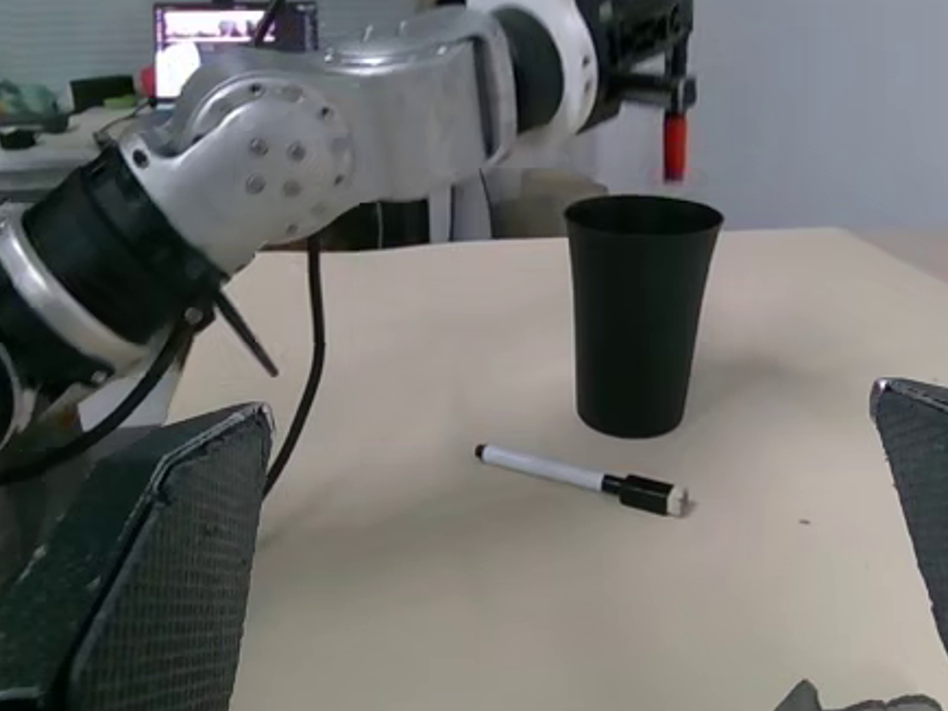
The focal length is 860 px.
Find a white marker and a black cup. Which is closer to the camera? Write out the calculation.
White marker: pixel (661, 498), depth: about 39.6 cm
Black cup: pixel (637, 376), depth: about 44.9 cm
Comparison: 39.6 < 44.9
Closer to the camera: white marker
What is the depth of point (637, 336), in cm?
43.7
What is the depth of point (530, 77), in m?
0.318
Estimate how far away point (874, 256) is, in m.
0.763
